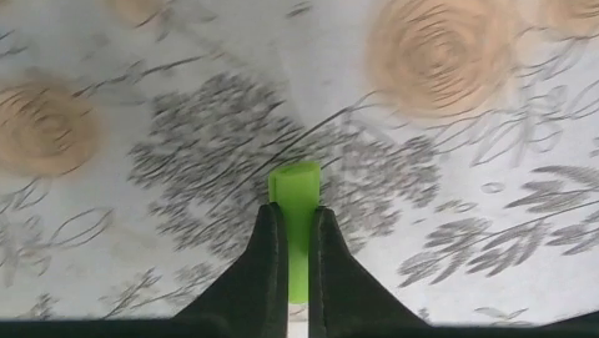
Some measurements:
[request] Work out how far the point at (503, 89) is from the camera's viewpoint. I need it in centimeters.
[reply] Roughly 14.3cm.
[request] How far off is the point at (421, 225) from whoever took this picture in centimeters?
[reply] Roughly 16.2cm.
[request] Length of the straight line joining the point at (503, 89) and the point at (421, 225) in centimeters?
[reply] Roughly 4.7cm.
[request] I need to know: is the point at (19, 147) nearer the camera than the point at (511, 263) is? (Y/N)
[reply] Y.
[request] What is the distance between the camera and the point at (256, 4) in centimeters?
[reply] Roughly 12.7cm.
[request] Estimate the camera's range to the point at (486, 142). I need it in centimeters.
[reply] Roughly 15.1cm.
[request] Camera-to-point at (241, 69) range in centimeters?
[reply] Roughly 13.5cm.
